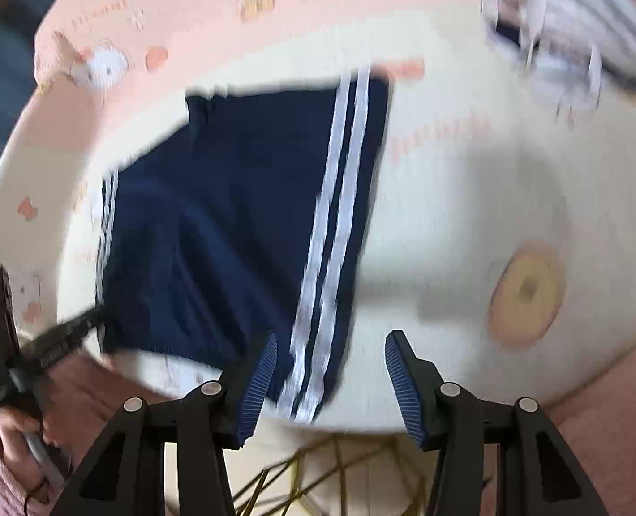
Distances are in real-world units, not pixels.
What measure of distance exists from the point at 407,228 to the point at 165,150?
295 mm

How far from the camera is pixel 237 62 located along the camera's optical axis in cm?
28.9

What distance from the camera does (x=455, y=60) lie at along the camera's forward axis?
0.662ft

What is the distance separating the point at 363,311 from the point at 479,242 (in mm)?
93

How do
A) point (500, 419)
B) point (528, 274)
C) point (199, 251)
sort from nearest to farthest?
point (500, 419)
point (528, 274)
point (199, 251)

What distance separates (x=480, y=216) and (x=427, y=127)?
0.086 meters

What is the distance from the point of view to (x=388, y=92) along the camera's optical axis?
21.4 centimetres

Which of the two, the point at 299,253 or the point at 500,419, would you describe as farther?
the point at 299,253

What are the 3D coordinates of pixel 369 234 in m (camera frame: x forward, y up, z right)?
(0.188, 0.016, 0.036)

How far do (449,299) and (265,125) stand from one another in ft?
0.717

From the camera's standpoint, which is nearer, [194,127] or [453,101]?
[453,101]

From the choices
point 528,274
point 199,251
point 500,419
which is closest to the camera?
point 500,419

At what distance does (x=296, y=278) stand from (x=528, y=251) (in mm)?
167

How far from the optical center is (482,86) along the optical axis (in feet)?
0.617

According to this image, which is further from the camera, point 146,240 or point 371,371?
point 146,240

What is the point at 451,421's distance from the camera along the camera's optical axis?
6.0 centimetres

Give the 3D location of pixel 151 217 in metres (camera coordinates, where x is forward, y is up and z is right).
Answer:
(0.262, 0.047, -0.184)

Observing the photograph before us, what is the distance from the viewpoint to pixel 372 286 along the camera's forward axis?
0.179m

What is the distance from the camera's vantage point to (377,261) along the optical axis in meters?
0.182

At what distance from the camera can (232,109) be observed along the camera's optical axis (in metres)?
0.263

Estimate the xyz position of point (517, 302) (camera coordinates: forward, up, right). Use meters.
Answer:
(0.145, -0.028, 0.131)

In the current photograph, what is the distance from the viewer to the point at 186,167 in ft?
0.860

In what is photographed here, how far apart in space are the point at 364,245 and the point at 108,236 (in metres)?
0.325
